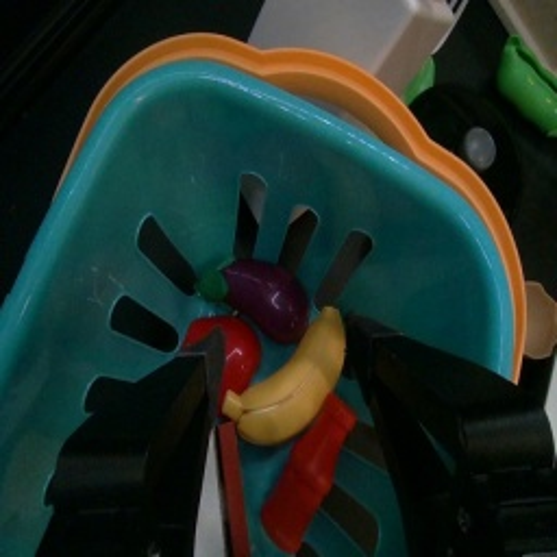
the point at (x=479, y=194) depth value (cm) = 14.8
